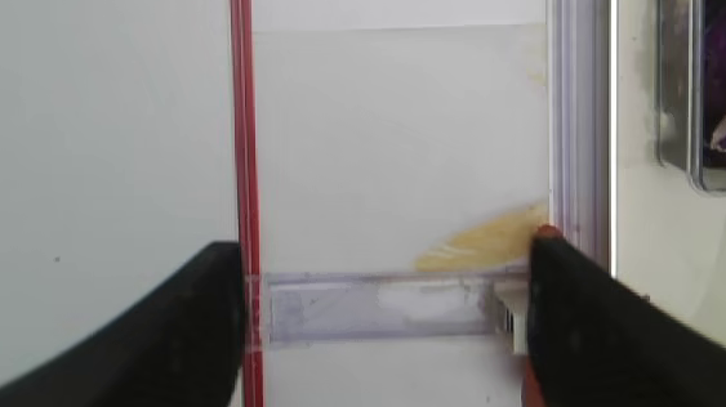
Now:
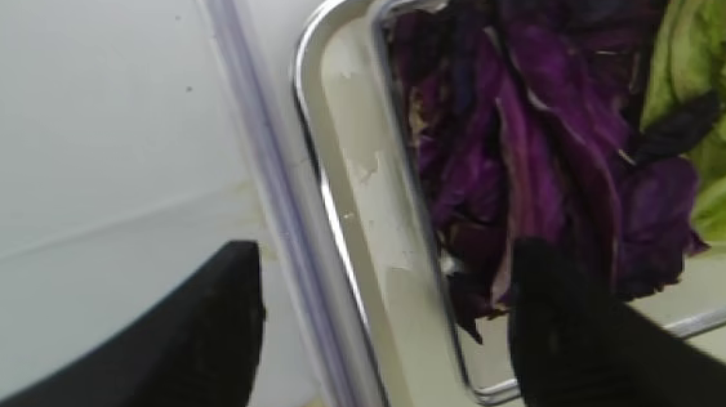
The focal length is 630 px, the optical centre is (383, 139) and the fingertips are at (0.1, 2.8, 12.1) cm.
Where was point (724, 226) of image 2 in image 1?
out of view
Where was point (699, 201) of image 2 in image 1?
out of view
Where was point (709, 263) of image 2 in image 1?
out of view
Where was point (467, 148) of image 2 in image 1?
[721, 21]
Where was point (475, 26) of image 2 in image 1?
out of view
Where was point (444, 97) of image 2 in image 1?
out of view
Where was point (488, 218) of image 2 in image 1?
[722, 80]
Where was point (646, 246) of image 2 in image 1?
out of view
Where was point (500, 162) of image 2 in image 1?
out of view
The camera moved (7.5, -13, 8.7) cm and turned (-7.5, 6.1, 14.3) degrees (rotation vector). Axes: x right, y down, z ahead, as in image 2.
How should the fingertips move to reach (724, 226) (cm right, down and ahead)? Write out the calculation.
Match in image 1: out of view, so can't triangulate
Estimated depth ≈ 23.3 cm
Right of the camera = (x - centre x) · depth / focal length = (724 - 383) · 23.3 / 630 = 12.6 cm
Down from the camera = (y - centre y) · depth / focal length = (226 - 139) · 23.3 / 630 = 3.2 cm
From the fingertips = (right, down, depth) - fingertips = (12.6, 3.2, 23.3) - (0.1, 2.8, 12.1) = (12.5, 0.4, 11.2) cm
Between the fingers? no
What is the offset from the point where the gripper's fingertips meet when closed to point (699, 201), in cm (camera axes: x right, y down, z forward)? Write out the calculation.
Match in image 1: out of view, so can't triangulate
Estimated depth ≈ 23.1 cm
Right of the camera = (x - centre x) · depth / focal length = (699 - 383) · 23.1 / 630 = 11.6 cm
Down from the camera = (y - centre y) · depth / focal length = (201 - 139) · 23.1 / 630 = 2.3 cm
From the fingertips = (right, down, depth) - fingertips = (11.6, 2.3, 23.1) - (0.1, 2.8, 12.1) = (11.5, -0.5, 11.0) cm
Between the fingers? no
